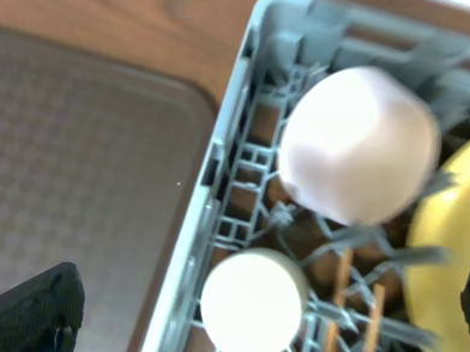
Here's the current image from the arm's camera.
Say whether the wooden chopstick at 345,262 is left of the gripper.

no

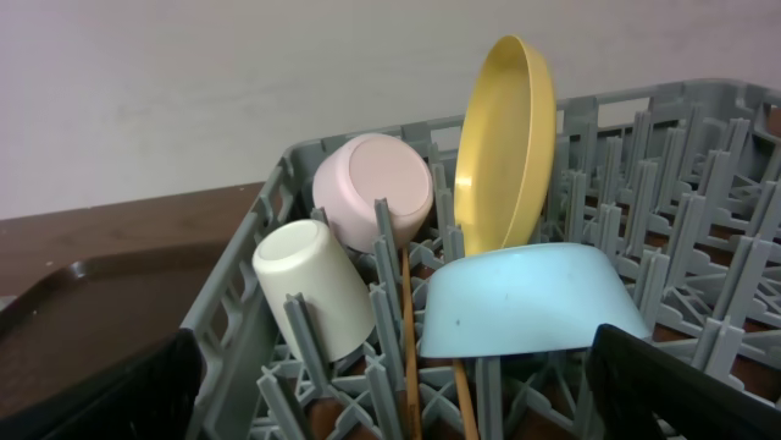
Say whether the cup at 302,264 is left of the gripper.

yes

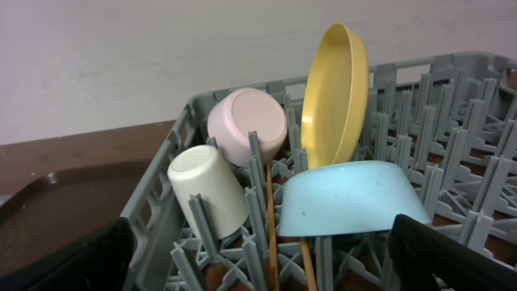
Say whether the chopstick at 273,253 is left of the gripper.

no

